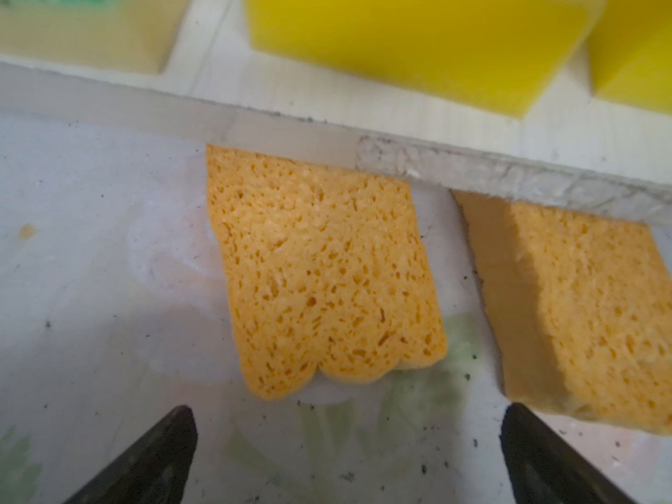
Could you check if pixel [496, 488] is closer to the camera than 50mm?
No.
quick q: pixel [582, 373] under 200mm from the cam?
Yes.
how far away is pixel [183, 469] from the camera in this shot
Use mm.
93
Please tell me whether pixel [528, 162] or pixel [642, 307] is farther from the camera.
pixel [642, 307]
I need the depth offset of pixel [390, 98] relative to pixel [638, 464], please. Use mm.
-33
